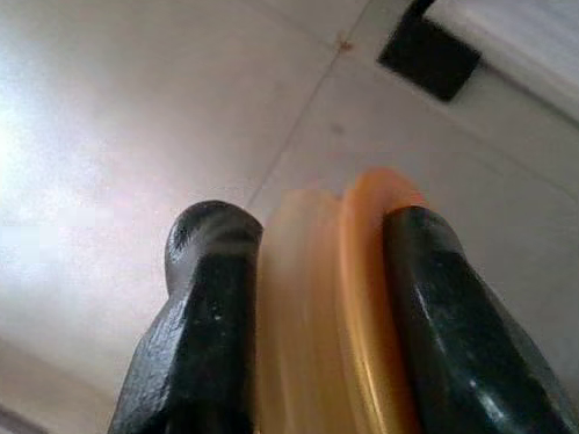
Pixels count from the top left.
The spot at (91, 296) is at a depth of 28in.
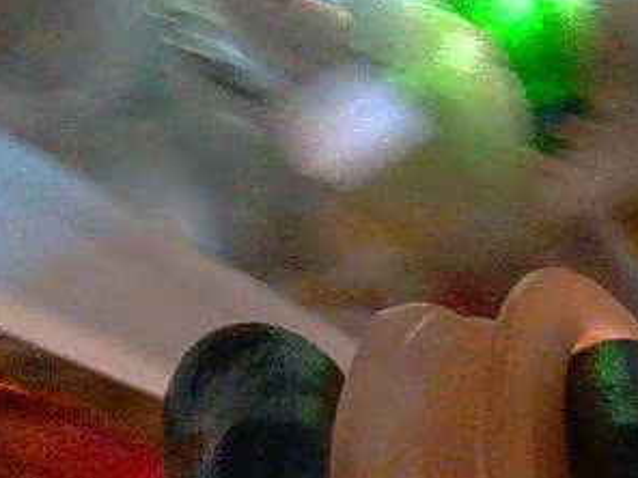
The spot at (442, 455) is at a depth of 3in.
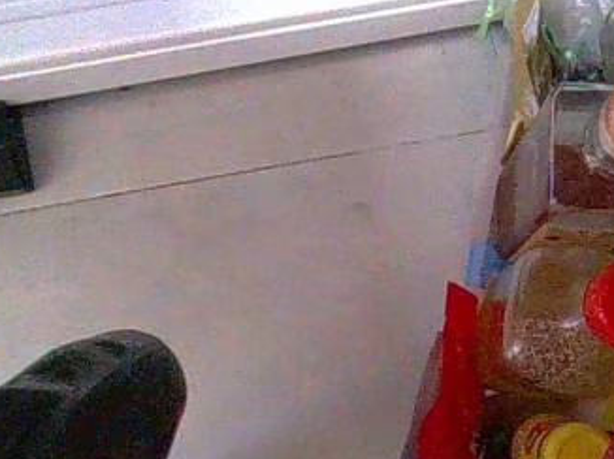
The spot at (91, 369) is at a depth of 3in.
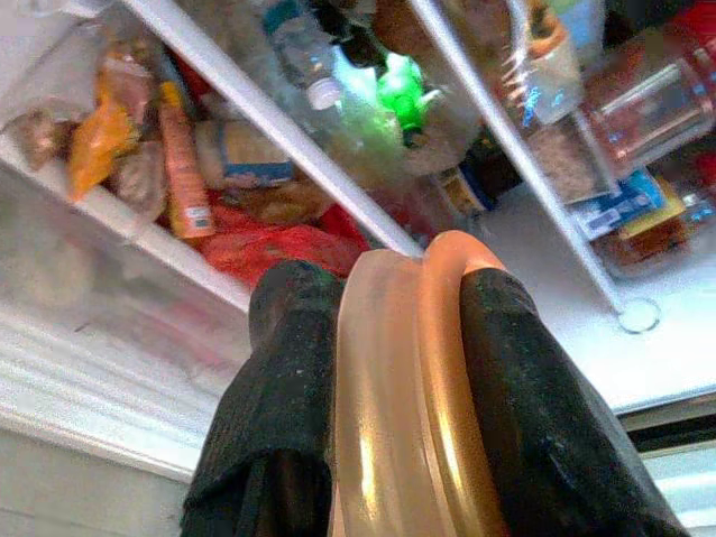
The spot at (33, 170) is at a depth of 17in.
